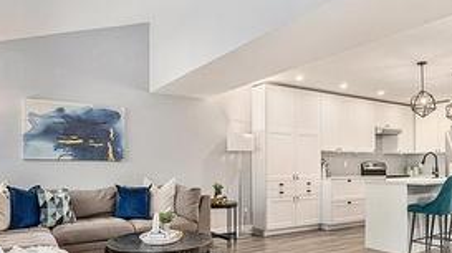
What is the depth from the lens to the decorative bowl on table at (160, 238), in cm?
310.9
